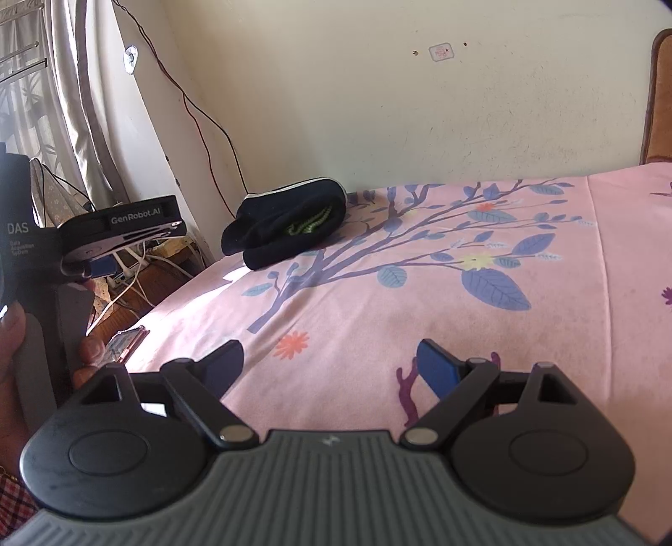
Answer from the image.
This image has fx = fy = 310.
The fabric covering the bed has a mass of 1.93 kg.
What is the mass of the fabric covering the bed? The fabric covering the bed has a mass of 1.93 kg.
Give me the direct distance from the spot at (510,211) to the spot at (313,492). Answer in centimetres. 36.6 centimetres
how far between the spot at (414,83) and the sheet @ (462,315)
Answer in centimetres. 38.1 centimetres
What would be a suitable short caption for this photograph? Gripper facing a bed with floral bedding
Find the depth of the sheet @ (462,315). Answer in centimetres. 20.1 centimetres
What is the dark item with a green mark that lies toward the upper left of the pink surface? A black cap
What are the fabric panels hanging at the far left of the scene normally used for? Covering a window
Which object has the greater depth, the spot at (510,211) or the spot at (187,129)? the spot at (187,129)
